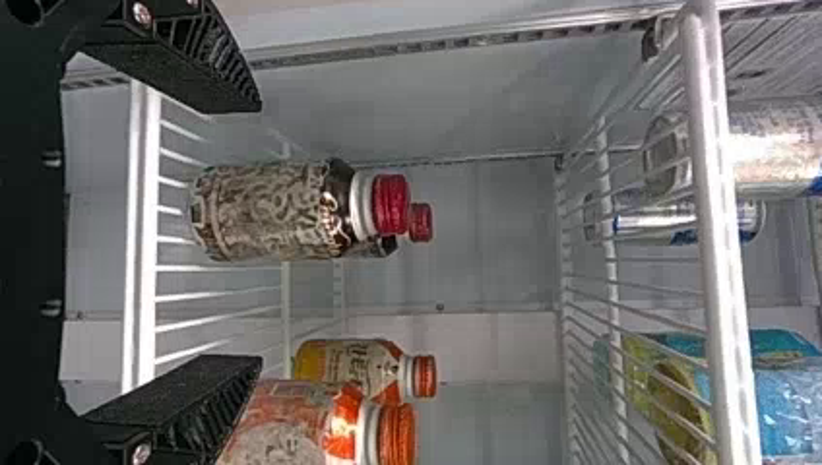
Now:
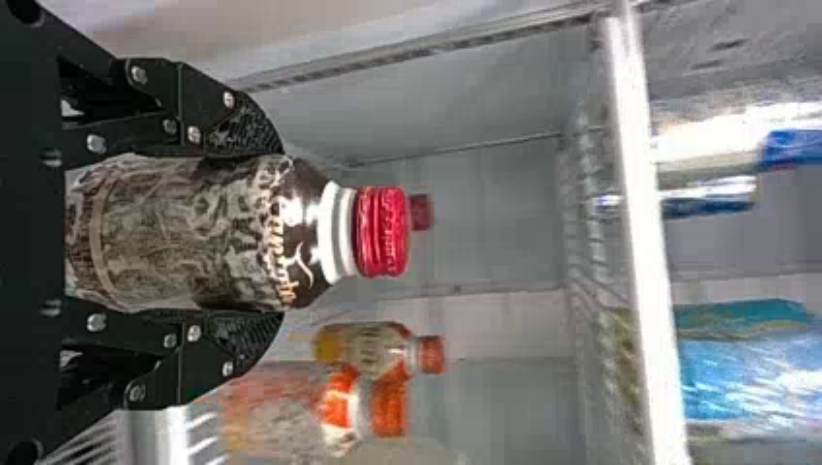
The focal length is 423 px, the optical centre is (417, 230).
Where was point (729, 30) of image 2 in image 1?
[763, 56]
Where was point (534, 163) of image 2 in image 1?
[529, 182]
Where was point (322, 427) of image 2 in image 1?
[326, 459]
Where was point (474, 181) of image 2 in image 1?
[467, 195]
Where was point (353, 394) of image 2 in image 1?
[360, 421]
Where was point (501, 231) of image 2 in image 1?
[492, 249]
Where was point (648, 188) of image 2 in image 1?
[731, 200]
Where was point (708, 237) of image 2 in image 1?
[695, 266]
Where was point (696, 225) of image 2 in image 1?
[684, 254]
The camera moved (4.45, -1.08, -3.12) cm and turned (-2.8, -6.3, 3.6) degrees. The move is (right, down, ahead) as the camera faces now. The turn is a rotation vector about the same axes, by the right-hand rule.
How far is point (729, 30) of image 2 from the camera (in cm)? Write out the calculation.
Match in image 1: (763, 56)
Lens distortion: small
Without the rotation = (763, 56) rotated by (2.8, 6.3, -3.6) degrees = (845, -15)
Shift in x = 845 - 729 = 116 px
Pixels from centre = 845 - 417 = 428 px
Depth = (focal length × move right - pixels from centre × move ahead) / shift = (423 × 4.45 - 428 × (-3.12)) / 116 = (1882.35 - (-1335.36)) / 116 = 3217.71 / 116 = 27.7 cm
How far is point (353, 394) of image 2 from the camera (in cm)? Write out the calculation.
Match in image 1: (360, 421)
Lens distortion: small
Without the rotation = (360, 421) rotated by (2.8, 6.3, -3.6) degrees = (419, 397)
Shift in x = 419 - 353 = 66 px
Pixels from centre = 419 - 417 = 2 px
Depth = (focal length × move right - pixels from centre × move ahead) / shift = (423 × 4.45 - 2 × (-3.12)) / 66 = (1882.35 - (-6.24)) / 66 = 1888.59 / 66 = 28.6 cm
